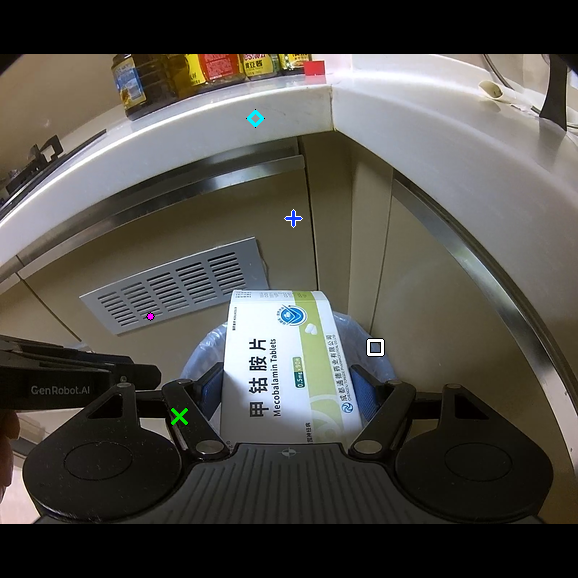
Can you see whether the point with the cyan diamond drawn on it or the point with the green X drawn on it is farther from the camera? Comparing the point with the green X drawn on it and the point with the cyan diamond drawn on it, the more distant object is the point with the cyan diamond drawn on it.
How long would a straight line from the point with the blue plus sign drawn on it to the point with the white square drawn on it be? Between the point with the blue plus sign drawn on it and the point with the white square drawn on it, the distance is 162 mm.
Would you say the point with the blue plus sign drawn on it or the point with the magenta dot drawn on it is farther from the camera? Between the point with the blue plus sign drawn on it and the point with the magenta dot drawn on it, the greater distance from the camera belongs to the point with the magenta dot drawn on it.
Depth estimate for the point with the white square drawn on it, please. The distance from the camera to the point with the white square drawn on it comes out to 281 mm.
